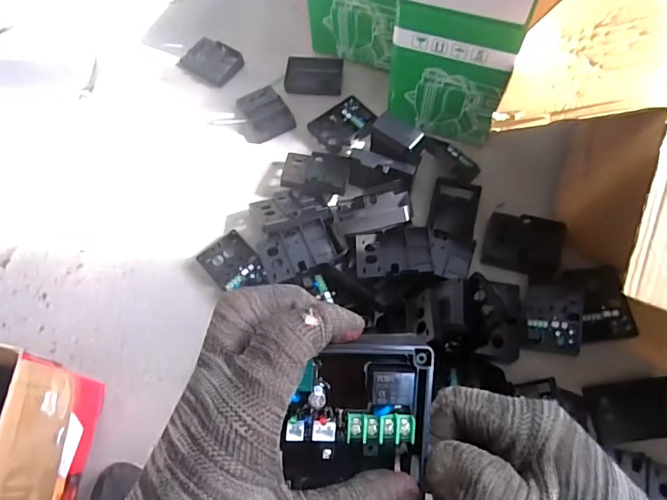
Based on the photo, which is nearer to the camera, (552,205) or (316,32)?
(552,205)

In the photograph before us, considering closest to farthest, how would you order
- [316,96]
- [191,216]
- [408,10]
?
[408,10] → [191,216] → [316,96]

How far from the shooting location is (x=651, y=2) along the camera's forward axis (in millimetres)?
611

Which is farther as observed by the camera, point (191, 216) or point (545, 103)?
point (191, 216)

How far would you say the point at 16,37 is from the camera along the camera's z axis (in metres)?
1.047

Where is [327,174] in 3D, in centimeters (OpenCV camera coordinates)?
(-1.1, -14.2, 84.7)

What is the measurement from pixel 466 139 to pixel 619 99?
0.348m

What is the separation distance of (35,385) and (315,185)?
516mm

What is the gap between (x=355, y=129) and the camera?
907 millimetres

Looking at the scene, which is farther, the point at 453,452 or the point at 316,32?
the point at 316,32

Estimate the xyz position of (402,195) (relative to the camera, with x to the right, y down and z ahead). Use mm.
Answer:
(114, -91, 751)

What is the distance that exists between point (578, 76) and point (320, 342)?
2.005ft

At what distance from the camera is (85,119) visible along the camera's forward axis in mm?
940

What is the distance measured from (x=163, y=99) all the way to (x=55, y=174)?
0.841 ft

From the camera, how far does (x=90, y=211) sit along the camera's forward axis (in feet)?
2.843

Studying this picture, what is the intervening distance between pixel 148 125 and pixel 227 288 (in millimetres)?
410

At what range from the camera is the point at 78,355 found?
0.775m

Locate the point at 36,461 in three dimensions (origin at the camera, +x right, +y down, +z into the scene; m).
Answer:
(-0.367, 0.261, 0.573)

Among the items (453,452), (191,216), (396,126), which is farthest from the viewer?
(191,216)

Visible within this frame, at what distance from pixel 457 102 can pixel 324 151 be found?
0.266 m

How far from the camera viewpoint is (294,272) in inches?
29.85

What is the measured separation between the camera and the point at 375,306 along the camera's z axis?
718 mm

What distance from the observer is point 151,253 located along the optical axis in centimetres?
83.3
